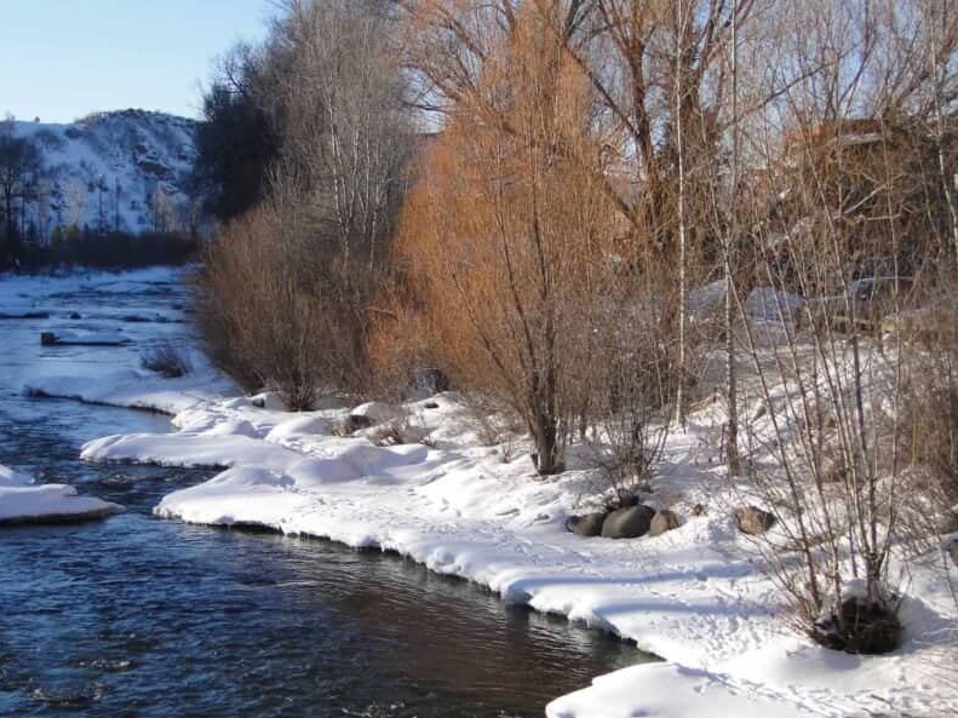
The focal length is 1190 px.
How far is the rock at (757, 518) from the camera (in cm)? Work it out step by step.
Opposite edges: (734, 520), (776, 520)
Physical size ≈ 40.7 cm
Apparent size = 776 - 734 = 42 px
Depth = focal length * physical size / apparent size = 1190 * 40.7 / 42 = 1153.2 cm
